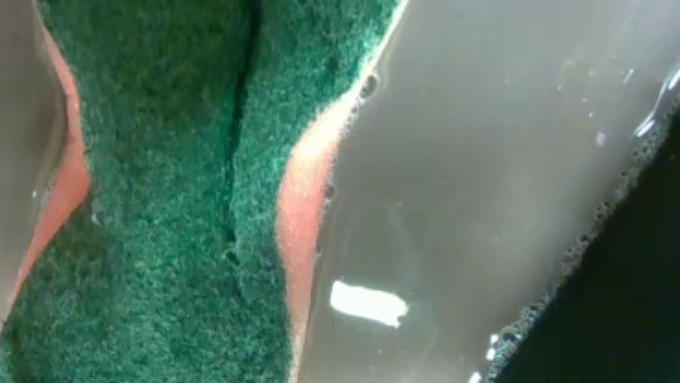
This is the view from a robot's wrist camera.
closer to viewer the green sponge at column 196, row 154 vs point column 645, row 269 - the green sponge at column 196, row 154
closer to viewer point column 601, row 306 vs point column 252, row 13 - point column 252, row 13
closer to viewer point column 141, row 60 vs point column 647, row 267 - point column 141, row 60
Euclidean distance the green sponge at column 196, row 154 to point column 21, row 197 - 47 mm
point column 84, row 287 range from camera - 88 mm
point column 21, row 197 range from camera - 107 mm
